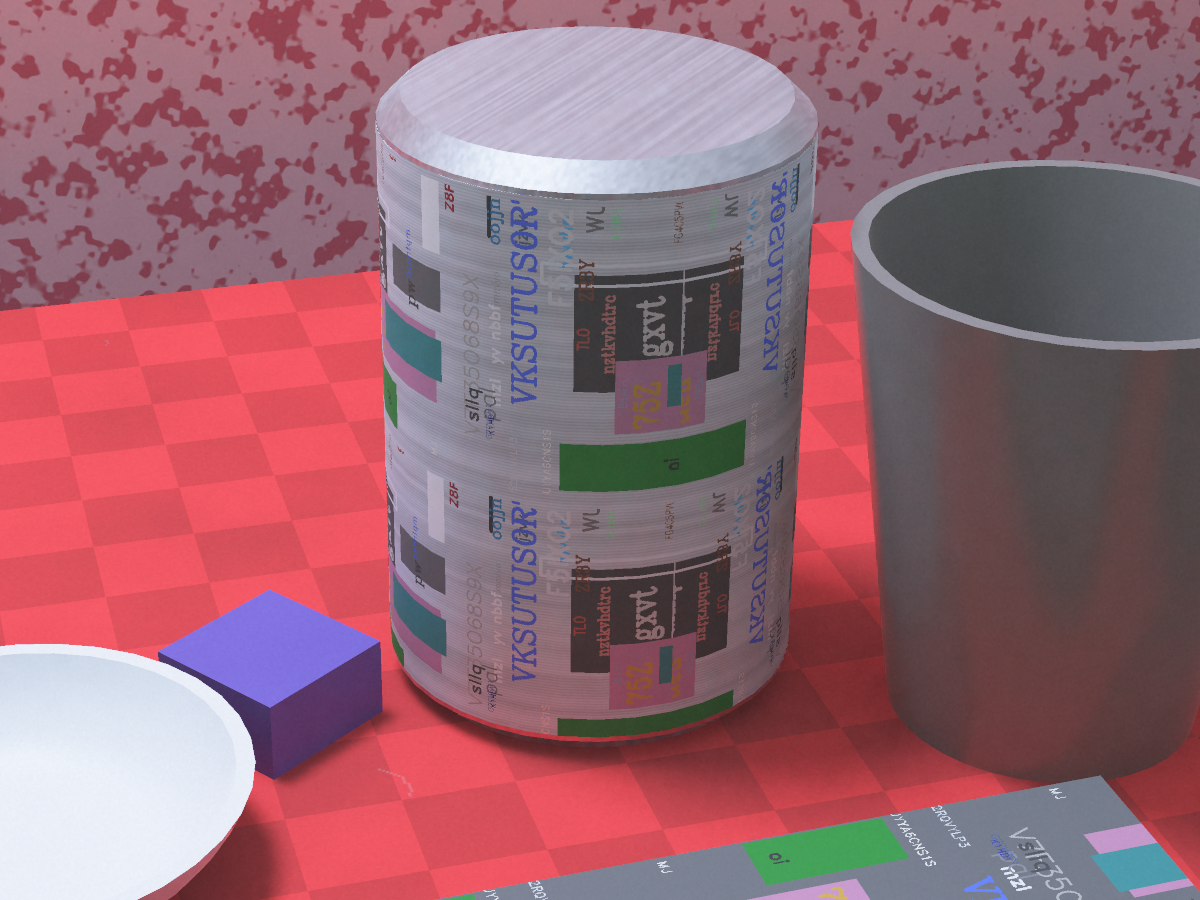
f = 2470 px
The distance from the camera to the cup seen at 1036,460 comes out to 0.390m.
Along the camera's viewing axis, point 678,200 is 0.384m out.
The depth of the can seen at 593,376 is 0.396m.
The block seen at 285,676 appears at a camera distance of 0.426m.
